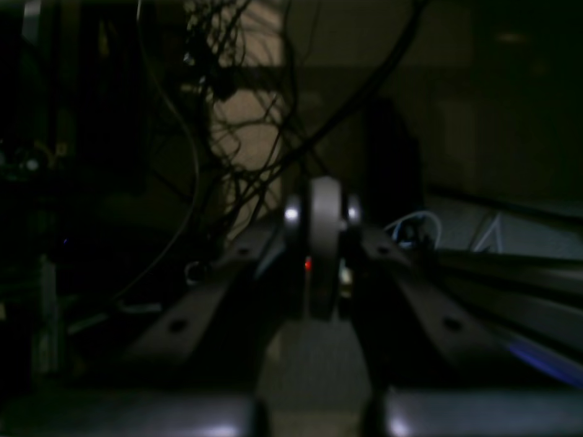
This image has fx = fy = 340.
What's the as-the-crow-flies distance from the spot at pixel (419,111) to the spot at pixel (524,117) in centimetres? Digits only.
25.8
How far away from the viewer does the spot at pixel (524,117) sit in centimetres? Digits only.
78.8
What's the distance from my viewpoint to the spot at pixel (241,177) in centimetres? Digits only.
86.7
